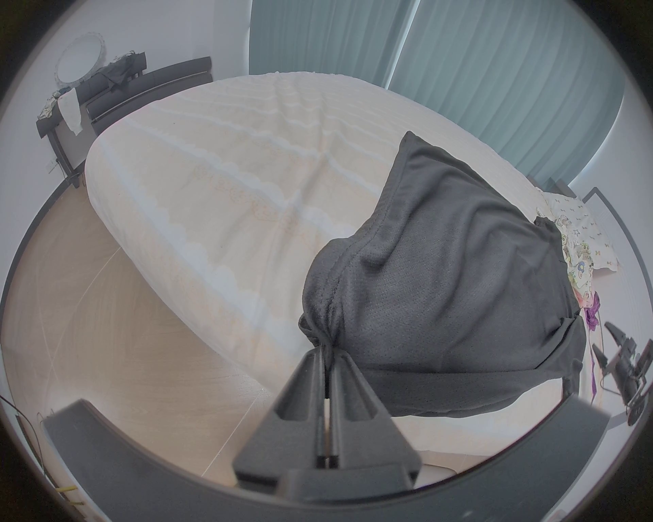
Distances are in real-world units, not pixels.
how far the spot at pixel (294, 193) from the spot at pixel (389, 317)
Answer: approx. 0.116 m
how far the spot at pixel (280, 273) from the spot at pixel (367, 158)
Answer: approx. 0.183 m
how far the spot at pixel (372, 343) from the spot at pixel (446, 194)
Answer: approx. 0.185 m
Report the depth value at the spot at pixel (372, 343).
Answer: approx. 0.096 m
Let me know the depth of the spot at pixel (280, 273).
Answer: approx. 0.103 m
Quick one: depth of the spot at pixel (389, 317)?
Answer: approx. 0.101 m
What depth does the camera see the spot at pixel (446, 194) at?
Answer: approx. 0.173 m
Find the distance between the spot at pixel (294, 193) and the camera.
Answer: approx. 0.138 m
